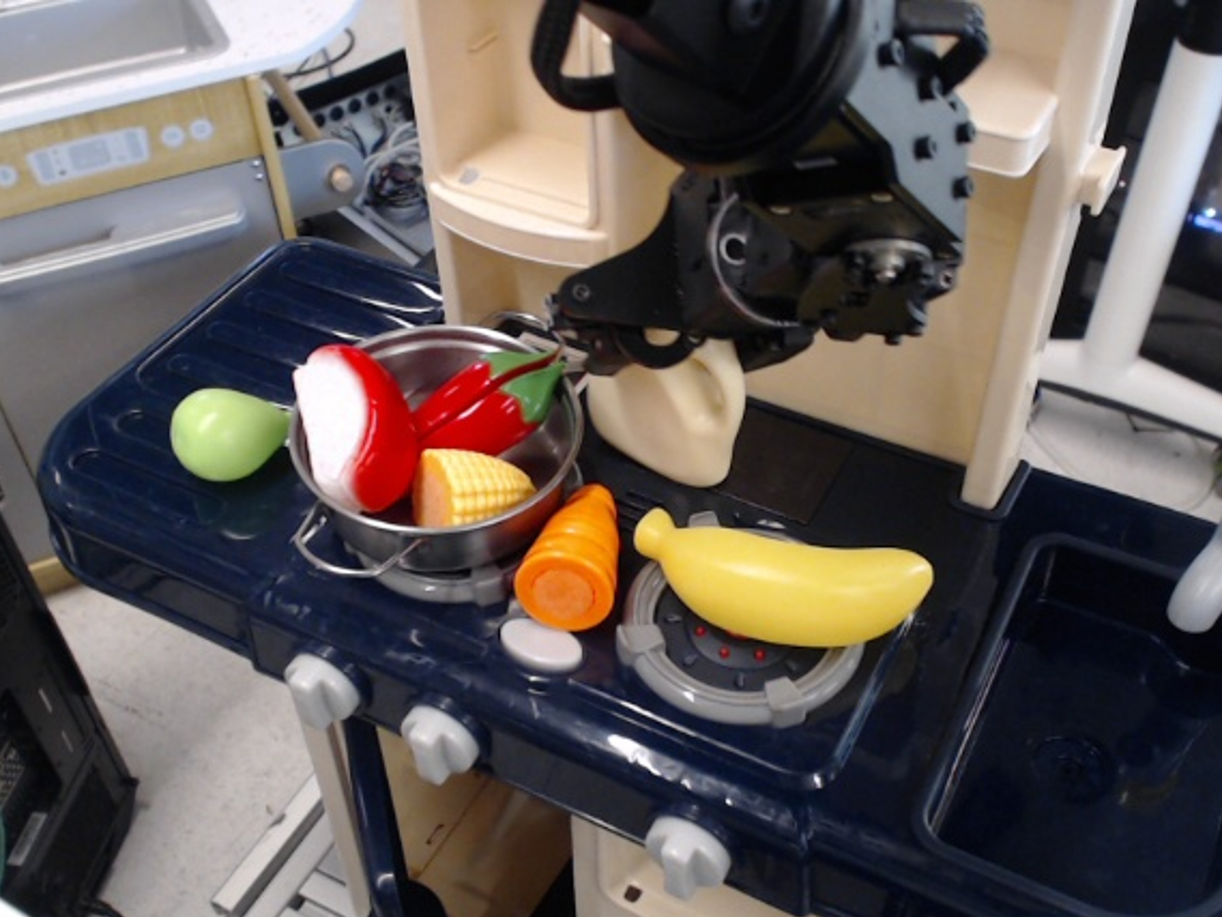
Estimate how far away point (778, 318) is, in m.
0.353
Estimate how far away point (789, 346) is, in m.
0.420
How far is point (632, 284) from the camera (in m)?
0.388
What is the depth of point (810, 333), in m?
0.422
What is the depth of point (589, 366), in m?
0.412
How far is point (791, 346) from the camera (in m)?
0.420
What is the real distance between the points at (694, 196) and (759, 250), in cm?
4.3
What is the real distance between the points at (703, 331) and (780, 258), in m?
0.067
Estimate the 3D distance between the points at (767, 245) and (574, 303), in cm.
7.1
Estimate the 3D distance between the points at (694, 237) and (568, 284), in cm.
3.9
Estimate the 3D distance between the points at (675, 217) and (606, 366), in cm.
5.3
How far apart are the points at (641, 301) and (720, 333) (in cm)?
2.6
